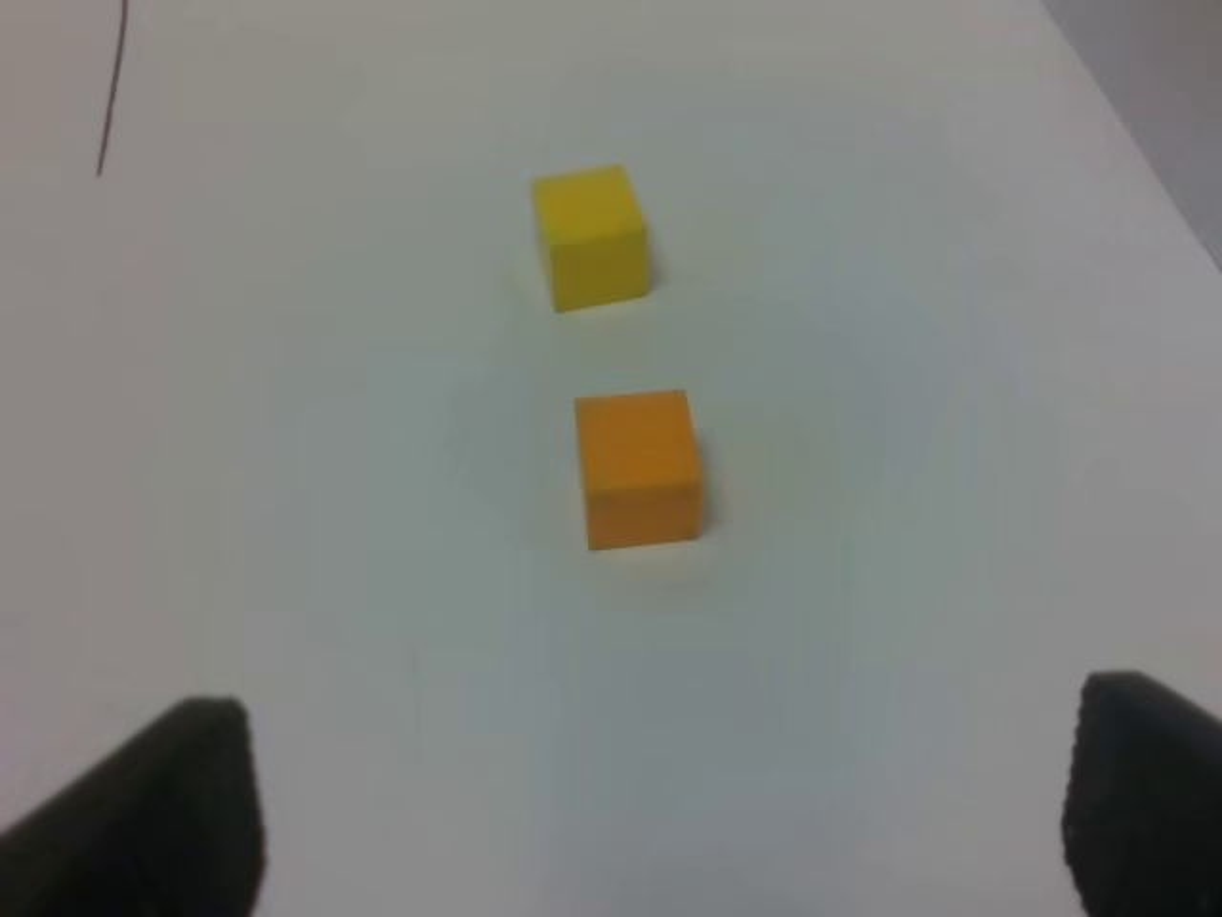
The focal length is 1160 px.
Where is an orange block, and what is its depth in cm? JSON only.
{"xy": [638, 470], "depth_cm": 39.1}
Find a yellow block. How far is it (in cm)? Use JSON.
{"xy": [590, 235], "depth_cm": 46.0}
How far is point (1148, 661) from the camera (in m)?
0.389
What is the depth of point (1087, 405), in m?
0.460
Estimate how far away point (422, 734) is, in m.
0.371
